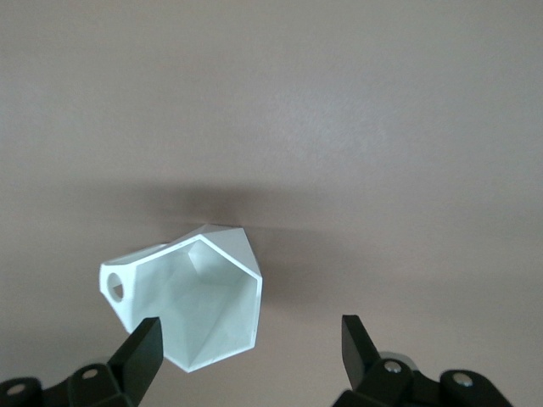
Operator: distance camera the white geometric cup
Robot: Looks like 29 centimetres.
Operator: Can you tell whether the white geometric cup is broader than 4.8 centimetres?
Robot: yep
